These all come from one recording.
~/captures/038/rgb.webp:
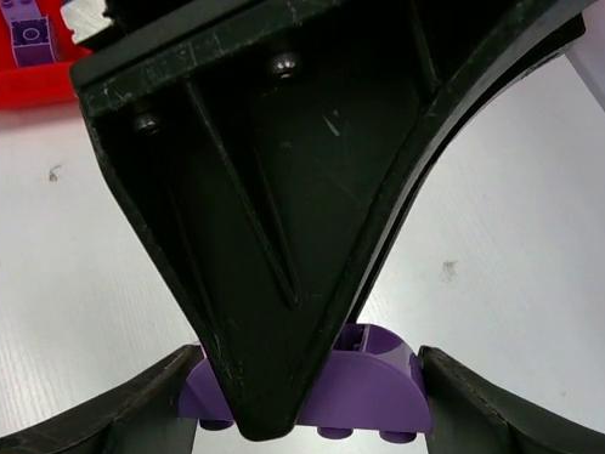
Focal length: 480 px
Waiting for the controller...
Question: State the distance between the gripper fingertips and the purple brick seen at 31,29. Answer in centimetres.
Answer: 43.4

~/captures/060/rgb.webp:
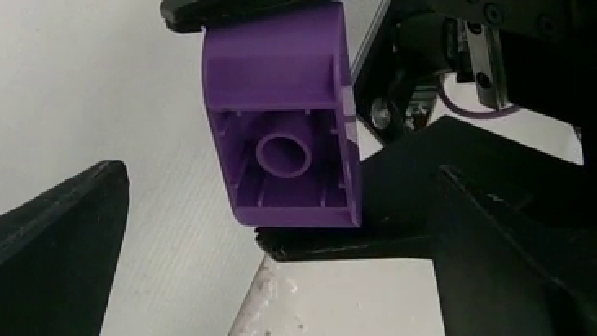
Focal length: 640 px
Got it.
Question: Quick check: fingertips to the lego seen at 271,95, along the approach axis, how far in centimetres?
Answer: 1.1

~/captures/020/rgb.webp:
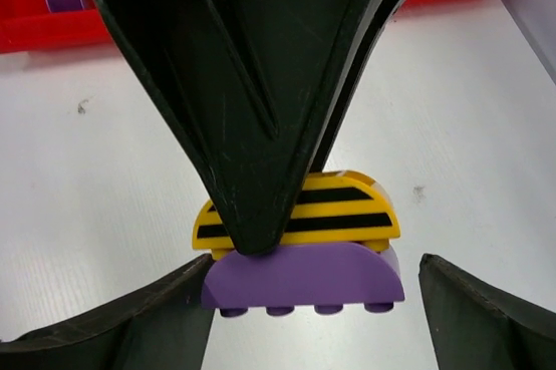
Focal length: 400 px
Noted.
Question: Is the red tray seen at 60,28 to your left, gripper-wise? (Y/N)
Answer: Y

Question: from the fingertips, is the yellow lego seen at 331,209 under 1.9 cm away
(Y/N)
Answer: N

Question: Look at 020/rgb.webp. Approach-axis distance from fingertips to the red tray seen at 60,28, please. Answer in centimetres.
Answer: 29.5

